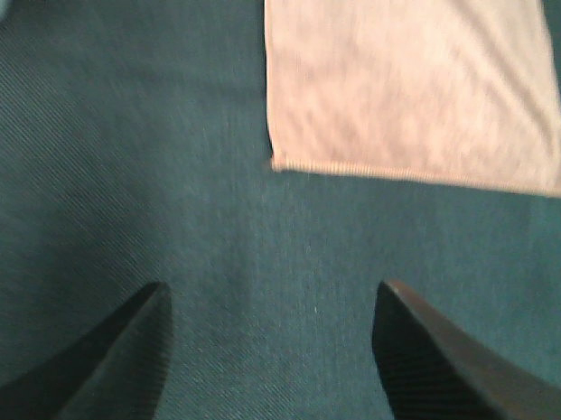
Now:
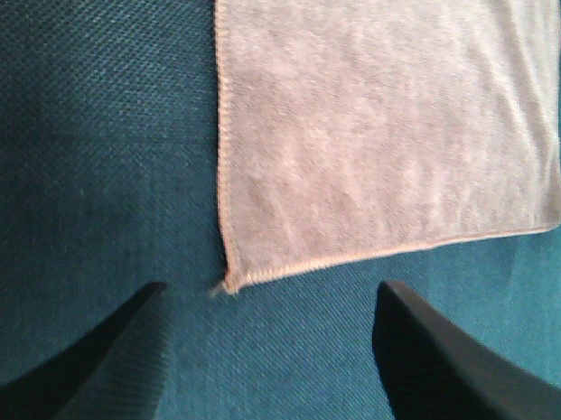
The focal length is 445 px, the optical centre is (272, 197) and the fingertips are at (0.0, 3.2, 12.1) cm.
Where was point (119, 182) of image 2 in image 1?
[206, 104]
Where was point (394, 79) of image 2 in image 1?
[389, 65]
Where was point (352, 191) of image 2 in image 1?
[360, 128]
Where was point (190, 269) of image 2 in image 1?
[251, 152]
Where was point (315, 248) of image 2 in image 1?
[334, 156]
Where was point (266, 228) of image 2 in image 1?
[298, 137]
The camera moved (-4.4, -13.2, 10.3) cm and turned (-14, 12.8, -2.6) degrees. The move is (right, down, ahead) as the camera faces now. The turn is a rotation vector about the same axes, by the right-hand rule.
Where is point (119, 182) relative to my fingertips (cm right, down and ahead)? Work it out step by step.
Same point in image 1: (206, 104)
Lens distortion: small
Corrected for the turn = (206, 104) rotated by (14, -12.8, 2.6) degrees = (95, -35)
Parallax in y = -35 − 182 = -217 px
Pixels from centre = -35 − 197 = -232 px
Depth = (focal length × move down − pixels from centre × move ahead) / parallax = (445 × (-13.2) − (-232) × 10.3) / (-217) = (-5874 − (-2389.6)) / (-217) = -3484.4 / (-217) = 16.1 cm
Right of the camera = (x − centre x) × depth / focal length = (119 − 272) × 16.1 / 445 = -5.5 cm
Down from the camera = (y − centre y) × depth / focal length = (182 − 197) × 16.1 / 445 = -0.5 cm
Offset = (right, down, depth) − fingertips = (-5.5, -0.5, 16.1) − (0.0, 3.2, 12.1) = (-5.5, -3.7, 4.0) cm
Between the fingers? no
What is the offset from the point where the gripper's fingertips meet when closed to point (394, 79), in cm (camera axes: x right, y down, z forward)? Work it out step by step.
Same point in image 1: (389, 65)
Lens distortion: small
Corrected for the turn = (389, 65) rotated by (14, -12.8, 2.6) degrees = (302, -54)
Parallax in y = -54 − 79 = -133 px
Pixels from centre = -54 − 197 = -251 px
Depth = (focal length × move down − pixels from centre × move ahead) / parallax = (445 × (-13.2) − (-251) × 10.3) / (-133) = (-5874 − (-2585.3)) / (-133) = -3288.7 / (-133) = 24.7 cm
Right of the camera = (x − centre x) × depth / focal length = (394 − 272) × 24.7 / 445 = 6.8 cm
Down from the camera = (y − centre y) × depth / focal length = (79 − 197) × 24.7 / 445 = -6.5 cm
Offset = (right, down, depth) − fingertips = (6.8, -6.5, 24.7) − (0.0, 3.2, 12.1) = (6.8, -9.7, 12.6) cm
Between the fingers? no
